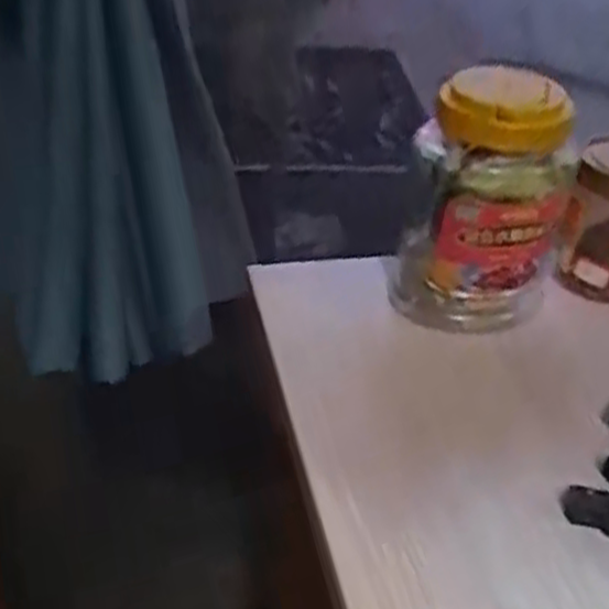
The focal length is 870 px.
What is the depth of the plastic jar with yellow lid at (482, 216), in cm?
61.8
